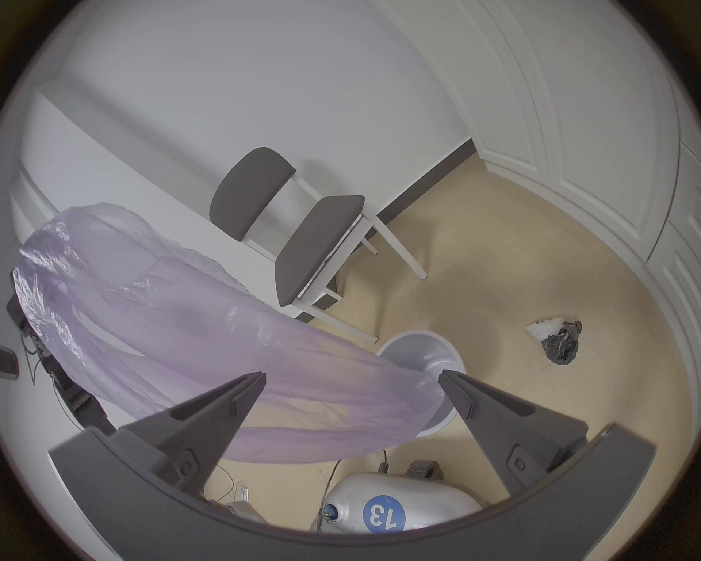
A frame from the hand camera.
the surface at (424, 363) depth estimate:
537 mm
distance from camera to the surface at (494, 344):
452 mm
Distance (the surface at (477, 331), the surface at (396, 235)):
651 mm
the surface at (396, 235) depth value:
997 mm
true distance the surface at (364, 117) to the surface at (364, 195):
396 mm
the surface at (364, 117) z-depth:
704 mm
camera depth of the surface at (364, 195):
977 mm
